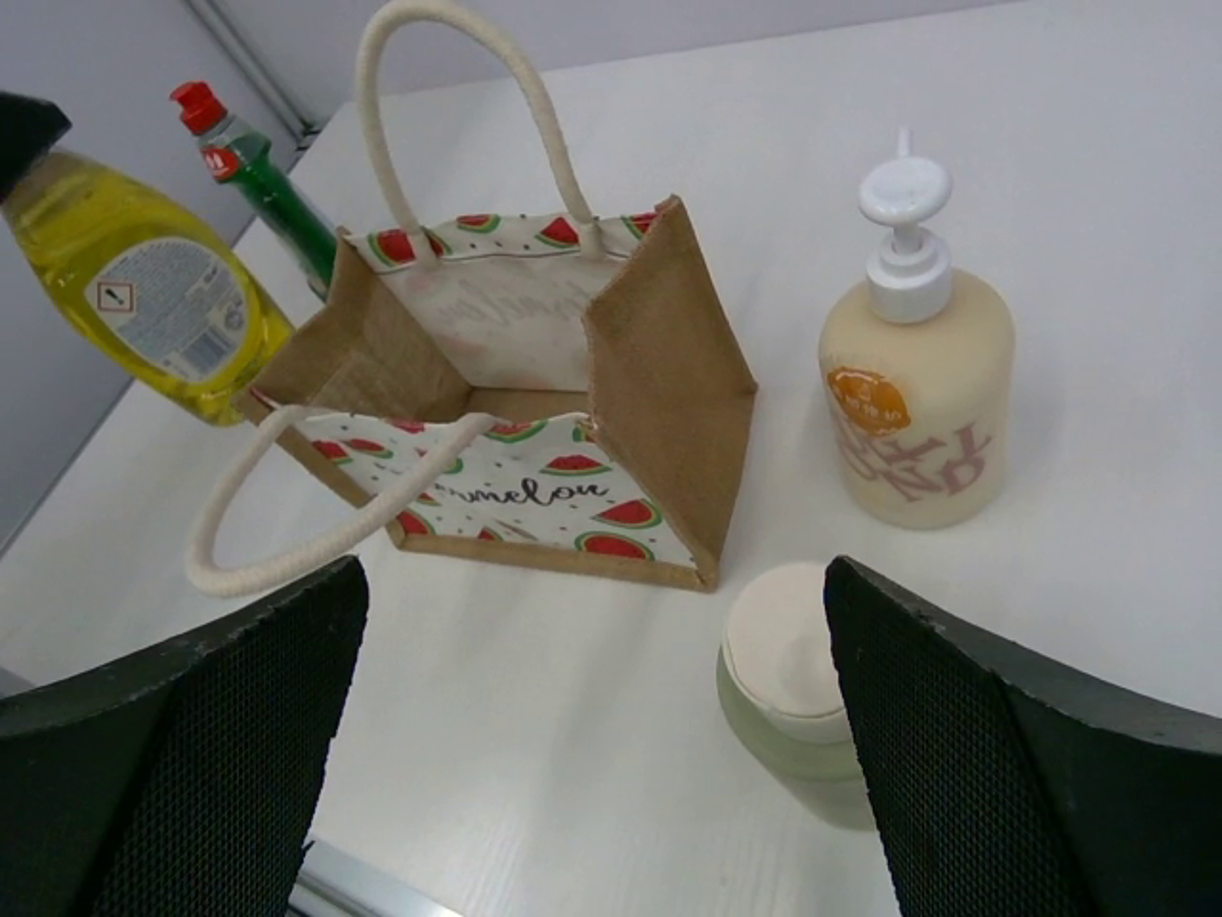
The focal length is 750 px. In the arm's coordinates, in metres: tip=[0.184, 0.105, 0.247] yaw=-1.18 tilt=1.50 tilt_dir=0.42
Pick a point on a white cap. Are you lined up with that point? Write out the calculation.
White cap: at (778, 639)
Where the gripper would land if it went straight down: (729, 731)
Gap right in the image ≈ 0.024 m
Gap up in the image ≈ 0.015 m
Image right, in the arm's axes = (cos(yaw), sin(yaw)) = (cos(-1.18), sin(-1.18)) = (0.381, -0.925)
Image up, in the arm's axes = (-sin(yaw), cos(yaw)) = (0.925, 0.381)
Move = gap right × image right + gap up × image up = 0.024 × (0.381, -0.925) + 0.015 × (0.925, 0.381) = (0.023, -0.016) m
Target = tip + move = (0.184, 0.105) + (0.023, -0.016) = (0.207, 0.089) m
Distance to move = √(0.023² + (-0.016)²) = 0.028 m
Lined up (within 0.02 m)? 0.028 ≥ 0.02, so no
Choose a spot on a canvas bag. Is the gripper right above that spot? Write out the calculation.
Canvas bag: at (566, 434)
Where the gripper would land if it went straight down: (729, 731)
Gap right in the image ≈ -0.050 m
Gap up in the image ≈ 0.116 m
Image right, in the arm's axes = (cos(yaw), sin(yaw)) = (cos(-1.18), sin(-1.18)) = (0.381, -0.925)
Image up, in the arm's axes = (-sin(yaw), cos(yaw)) = (0.925, 0.381)
Move = gap right × image right + gap up × image up = -0.050 × (0.381, -0.925) + 0.116 × (0.925, 0.381) = (0.088, 0.090) m
Target = tip + move = (0.184, 0.105) + (0.088, 0.090) = (0.272, 0.195) m
Distance to move = √(0.088² + 0.090²) = 0.126 m
Lined up (within 0.02 m)? 0.126 ≥ 0.02, so no
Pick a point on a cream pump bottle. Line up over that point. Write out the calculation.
Cream pump bottle: at (919, 342)
Where the gripper would land if it went straight down: (729, 731)
Gap right in the image ≈ 0.090 m
Gap up in the image ≈ 0.133 m
Image right, in the arm's axes = (cos(yaw), sin(yaw)) = (cos(-1.18), sin(-1.18)) = (0.381, -0.925)
Image up, in the arm's axes = (-sin(yaw), cos(yaw)) = (0.925, 0.381)
Move = gap right × image right + gap up × image up = 0.090 × (0.381, -0.925) + 0.133 × (0.925, 0.381) = (0.157, -0.033) m
Target = tip + move = (0.184, 0.105) + (0.157, -0.033) = (0.341, 0.072) m
Distance to move = √(0.157² + (-0.033)²) = 0.160 m
Lined up before the move (within 0.02 m)? 0.160 ≥ 0.02, so no
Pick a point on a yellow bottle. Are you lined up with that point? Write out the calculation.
Yellow bottle: at (134, 268)
Where the gripper would land if it went straight down: (729, 731)
Gap right in the image ≈ -0.283 m
Gap up in the image ≈ 0.252 m
Image right, in the arm's axes = (cos(yaw), sin(yaw)) = (cos(-1.18), sin(-1.18)) = (0.381, -0.925)
Image up, in the arm's axes = (-sin(yaw), cos(yaw)) = (0.925, 0.381)
Move = gap right × image right + gap up × image up = -0.283 × (0.381, -0.925) + 0.252 × (0.925, 0.381) = (0.125, 0.358) m
Target = tip + move = (0.184, 0.105) + (0.125, 0.358) = (0.309, 0.463) m
Distance to move = √(0.125² + 0.358²) = 0.379 m
Lined up (within 0.02 m)? 0.379 ≥ 0.02, so no
